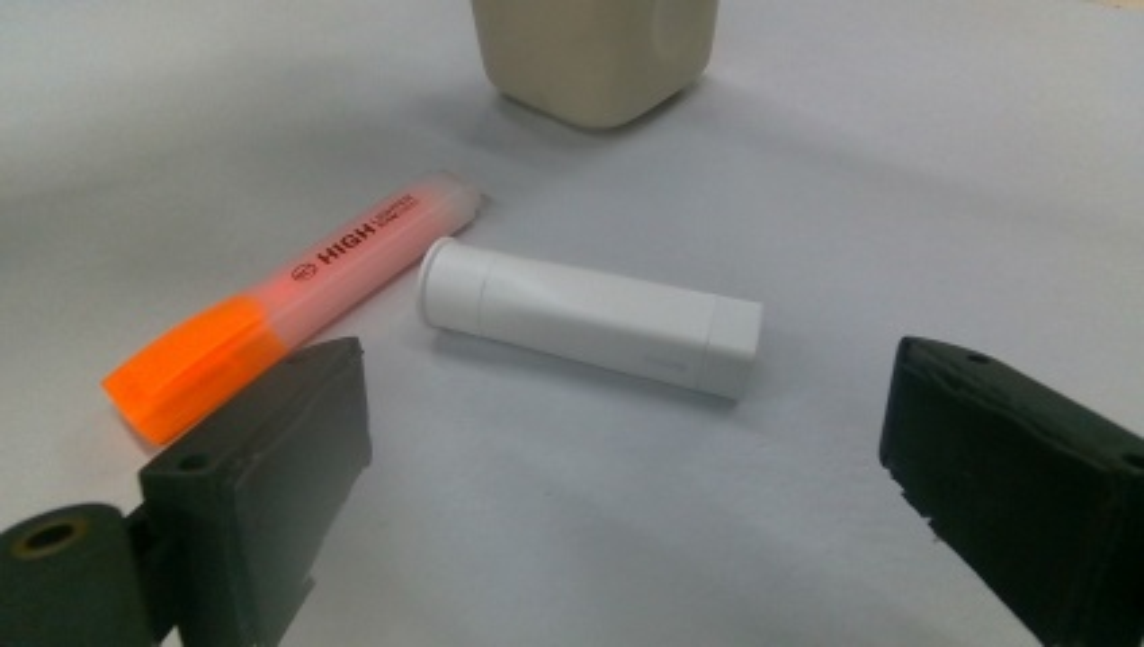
Q1. How long is the white cylinder from one end to the other, in m?
A1. 0.086 m

Q2. Do you know how wide the white cylinder is, in m?
A2. 0.024 m

Q3. How far back from the lens is the white cylinder, in m?
A3. 0.146 m

